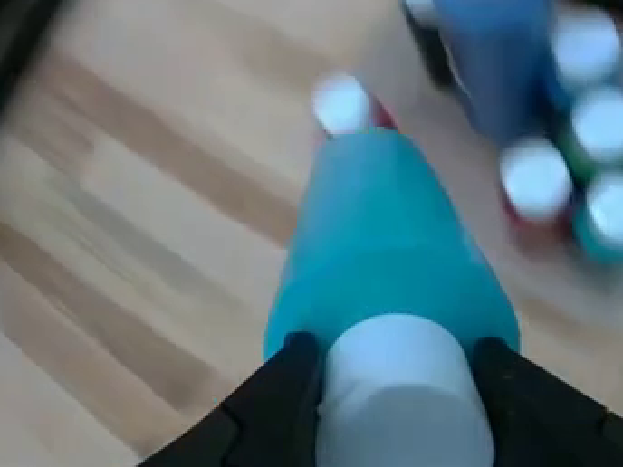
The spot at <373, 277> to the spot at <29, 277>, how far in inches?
Approx. 16.9 inches.
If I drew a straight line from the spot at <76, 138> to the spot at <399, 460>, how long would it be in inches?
Approx. 17.9 inches.
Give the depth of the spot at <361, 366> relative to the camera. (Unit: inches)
Approx. 3.5 inches.
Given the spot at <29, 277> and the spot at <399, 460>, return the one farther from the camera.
The spot at <29, 277>.
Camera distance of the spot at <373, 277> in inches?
Approx. 4.1 inches.
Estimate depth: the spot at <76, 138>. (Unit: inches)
Approx. 18.8 inches.
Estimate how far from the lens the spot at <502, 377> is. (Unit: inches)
Approx. 3.3 inches.
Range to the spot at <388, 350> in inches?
Approx. 3.6 inches.
